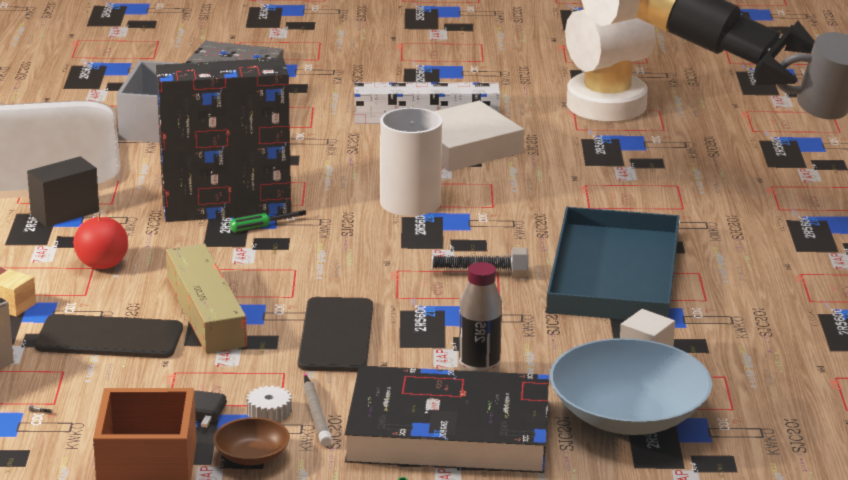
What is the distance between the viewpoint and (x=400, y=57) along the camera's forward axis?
10.404ft

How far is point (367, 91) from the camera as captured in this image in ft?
9.645

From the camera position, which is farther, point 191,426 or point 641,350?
point 641,350

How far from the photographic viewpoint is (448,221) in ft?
8.837

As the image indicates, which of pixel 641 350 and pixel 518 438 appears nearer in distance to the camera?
pixel 518 438

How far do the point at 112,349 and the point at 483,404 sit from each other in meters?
0.435

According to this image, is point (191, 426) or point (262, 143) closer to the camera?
point (191, 426)

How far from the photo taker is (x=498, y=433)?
7.188ft

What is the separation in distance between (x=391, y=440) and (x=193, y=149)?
1.998ft

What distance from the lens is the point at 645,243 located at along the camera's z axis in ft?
8.658

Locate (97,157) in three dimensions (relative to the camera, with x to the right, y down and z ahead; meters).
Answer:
(-0.432, -0.109, 2.843)

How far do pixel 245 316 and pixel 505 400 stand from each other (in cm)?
32.8

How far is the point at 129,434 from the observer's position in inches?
83.64

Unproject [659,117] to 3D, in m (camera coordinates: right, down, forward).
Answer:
(0.327, -0.170, 2.987)

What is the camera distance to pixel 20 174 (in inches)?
110.01

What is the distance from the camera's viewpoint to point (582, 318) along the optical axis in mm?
2476

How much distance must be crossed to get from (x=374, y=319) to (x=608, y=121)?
25.19 inches
